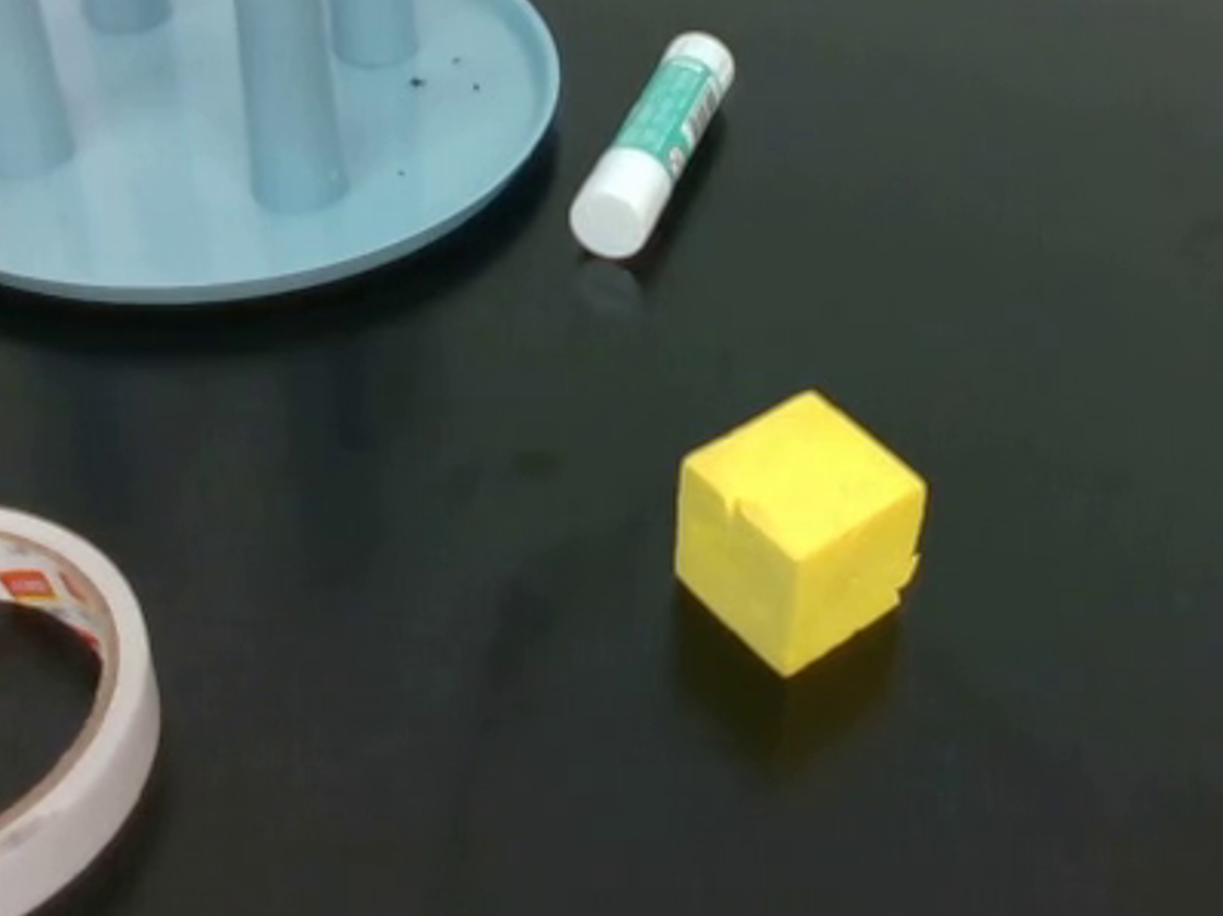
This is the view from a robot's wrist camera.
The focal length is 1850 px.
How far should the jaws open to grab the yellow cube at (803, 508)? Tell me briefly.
The real width of the yellow cube at (803, 508) is roughly 5.6 cm.

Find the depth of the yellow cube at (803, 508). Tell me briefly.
The yellow cube at (803, 508) has a depth from the camera of 39.5 cm.

